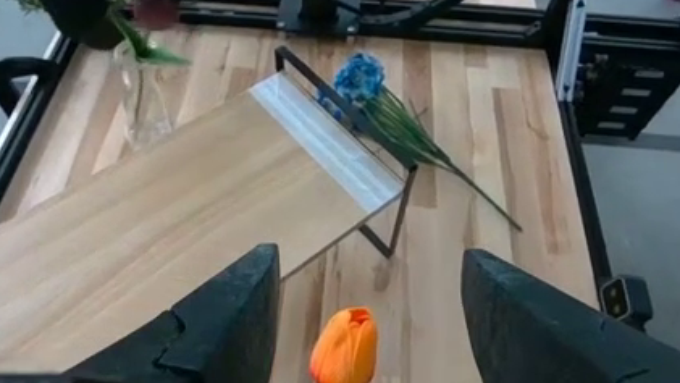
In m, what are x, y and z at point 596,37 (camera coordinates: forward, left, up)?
(0.818, -0.402, 0.241)

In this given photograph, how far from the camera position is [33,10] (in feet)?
2.141

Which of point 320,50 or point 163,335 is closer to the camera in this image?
point 163,335

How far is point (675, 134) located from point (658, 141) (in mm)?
84

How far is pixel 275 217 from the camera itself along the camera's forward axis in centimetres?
47.4

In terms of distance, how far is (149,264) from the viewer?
1.456 feet

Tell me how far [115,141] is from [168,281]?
0.330 m

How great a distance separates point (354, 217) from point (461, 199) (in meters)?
0.235

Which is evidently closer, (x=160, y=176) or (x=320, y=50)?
(x=160, y=176)

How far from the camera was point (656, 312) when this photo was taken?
147.1 cm

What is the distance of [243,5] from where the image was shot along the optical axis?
830 millimetres

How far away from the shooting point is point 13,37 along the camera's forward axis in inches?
76.90

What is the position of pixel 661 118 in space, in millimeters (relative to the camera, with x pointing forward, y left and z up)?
(1876, -1151, 261)

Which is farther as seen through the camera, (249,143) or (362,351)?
(249,143)

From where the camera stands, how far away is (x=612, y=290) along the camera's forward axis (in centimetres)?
57.1

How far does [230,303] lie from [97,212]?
0.440 metres

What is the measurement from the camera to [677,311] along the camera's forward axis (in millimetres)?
1477

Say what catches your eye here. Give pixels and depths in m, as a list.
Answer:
- orange bloom (344, 349): 0.281 m
